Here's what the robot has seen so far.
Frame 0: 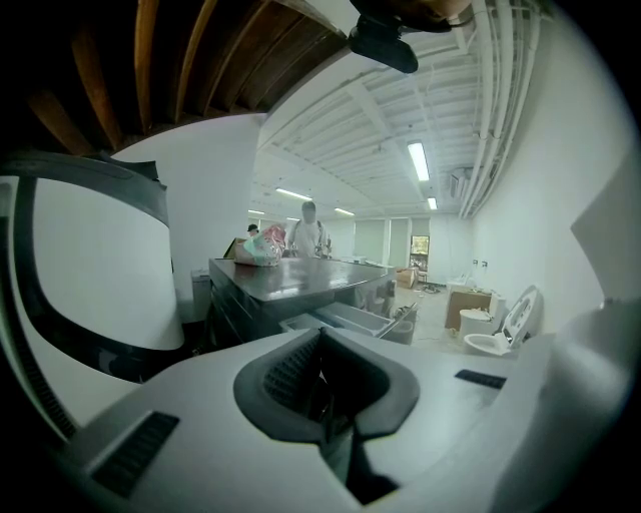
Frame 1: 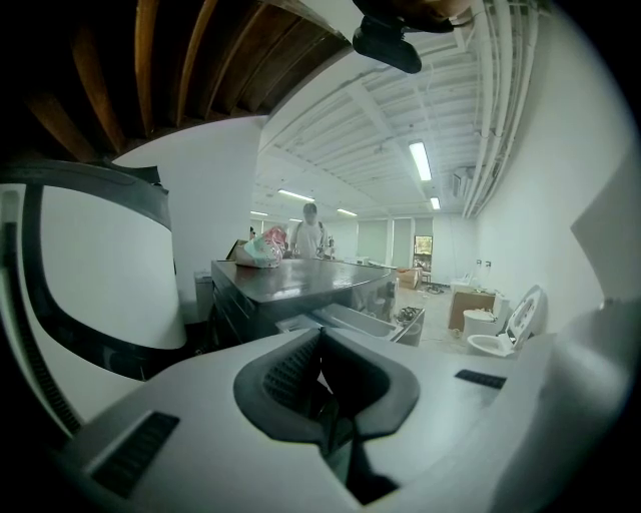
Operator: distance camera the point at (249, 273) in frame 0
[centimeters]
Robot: 37 centimetres
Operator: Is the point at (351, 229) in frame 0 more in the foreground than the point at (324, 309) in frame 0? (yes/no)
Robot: No
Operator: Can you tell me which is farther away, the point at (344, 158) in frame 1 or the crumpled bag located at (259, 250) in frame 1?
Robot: The point at (344, 158) in frame 1
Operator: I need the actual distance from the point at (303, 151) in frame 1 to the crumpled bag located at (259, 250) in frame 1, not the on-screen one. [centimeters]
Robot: 263 centimetres
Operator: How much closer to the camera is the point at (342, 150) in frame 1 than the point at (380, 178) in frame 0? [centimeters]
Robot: 71 centimetres
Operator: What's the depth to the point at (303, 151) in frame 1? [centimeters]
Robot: 241 centimetres
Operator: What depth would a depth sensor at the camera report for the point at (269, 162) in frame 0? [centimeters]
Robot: 273 centimetres
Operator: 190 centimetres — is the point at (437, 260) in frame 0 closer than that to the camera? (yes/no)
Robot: No
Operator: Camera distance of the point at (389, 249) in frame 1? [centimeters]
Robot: 448 centimetres
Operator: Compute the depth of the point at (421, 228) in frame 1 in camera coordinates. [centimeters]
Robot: 419 centimetres
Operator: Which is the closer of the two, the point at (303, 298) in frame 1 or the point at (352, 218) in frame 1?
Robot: The point at (303, 298) in frame 1
